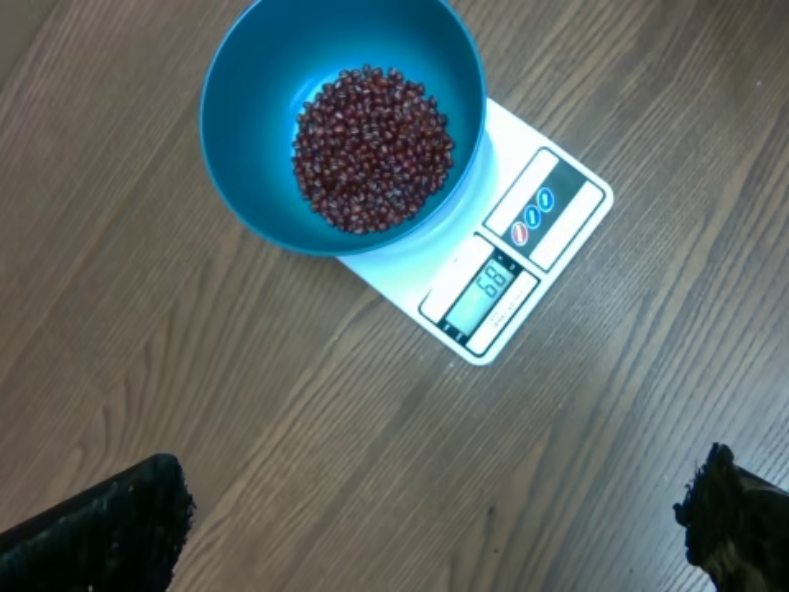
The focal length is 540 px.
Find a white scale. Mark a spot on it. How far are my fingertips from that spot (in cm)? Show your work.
Where the fingertips would meet: pixel (443, 486), depth ~ 9.5 cm
White scale: pixel (467, 273), depth ~ 36.4 cm
Forward = object depth - fingertip depth = 36.4 - 9.5 = 26.9 cm
Right of the fingertips ~ 1.4 cm
Down from the fingertips ~ -5.0 cm
Straight-line distance = sqrt(forward**2 + right**2 + down**2) = sqrt(26.9**2 + 1.4**2 + (-5.0)**2) = 27.4 cm
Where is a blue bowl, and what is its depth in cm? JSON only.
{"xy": [303, 40], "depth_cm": 34.0}
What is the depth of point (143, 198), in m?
0.426
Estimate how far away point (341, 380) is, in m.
0.391
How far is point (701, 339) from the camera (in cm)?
35.7
